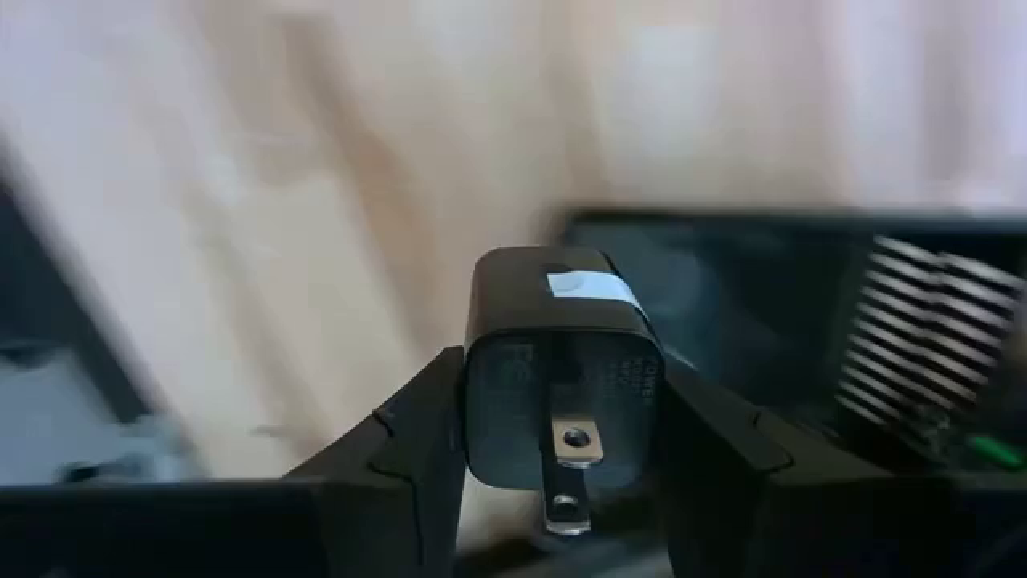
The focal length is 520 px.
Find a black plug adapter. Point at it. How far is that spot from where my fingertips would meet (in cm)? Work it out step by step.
Where the fingertips would meet: pixel (563, 377), depth ≈ 10.9 cm
Black plug adapter: pixel (565, 358), depth ≈ 8.7 cm
Forward = object depth - fingertip depth = 8.7 - 10.9 = -2.2 cm
Right of the fingertips ≈ -0.2 cm
Down from the fingertips ≈ -0.7 cm
Total distance = √(forward² + right² + down²) = √((-2.2)² + (-0.2)² + (-0.7)²) = 2.3 cm
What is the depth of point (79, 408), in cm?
20.2
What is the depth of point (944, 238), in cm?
20.4
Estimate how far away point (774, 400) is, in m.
0.22
